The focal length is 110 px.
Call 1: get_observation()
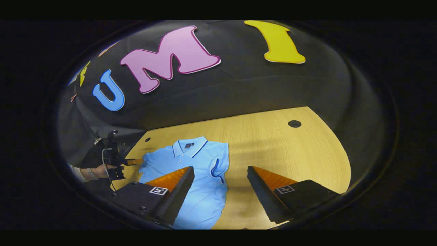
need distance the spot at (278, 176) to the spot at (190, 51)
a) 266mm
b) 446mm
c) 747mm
b
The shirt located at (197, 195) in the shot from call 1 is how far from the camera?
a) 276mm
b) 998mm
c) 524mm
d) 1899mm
a
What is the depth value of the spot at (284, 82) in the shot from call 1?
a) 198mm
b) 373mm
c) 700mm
b
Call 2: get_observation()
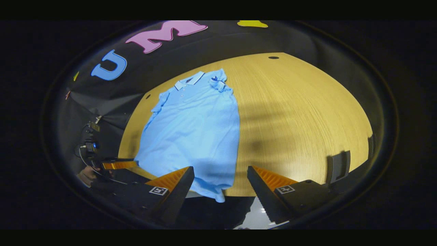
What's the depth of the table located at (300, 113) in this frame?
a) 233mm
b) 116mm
a
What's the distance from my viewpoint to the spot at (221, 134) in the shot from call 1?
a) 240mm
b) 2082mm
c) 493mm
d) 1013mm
c
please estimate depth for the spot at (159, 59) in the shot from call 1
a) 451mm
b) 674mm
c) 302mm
c
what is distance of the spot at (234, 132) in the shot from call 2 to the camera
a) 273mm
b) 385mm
a
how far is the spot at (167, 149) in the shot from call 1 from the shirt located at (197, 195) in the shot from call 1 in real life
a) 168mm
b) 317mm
b
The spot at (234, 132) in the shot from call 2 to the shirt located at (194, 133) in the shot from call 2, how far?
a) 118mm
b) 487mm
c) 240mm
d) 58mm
a
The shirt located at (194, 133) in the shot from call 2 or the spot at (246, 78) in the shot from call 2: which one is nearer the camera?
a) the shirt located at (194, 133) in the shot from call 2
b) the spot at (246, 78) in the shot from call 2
a
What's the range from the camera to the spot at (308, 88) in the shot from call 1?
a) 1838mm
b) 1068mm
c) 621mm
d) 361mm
d
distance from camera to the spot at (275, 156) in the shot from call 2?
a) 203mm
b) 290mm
a
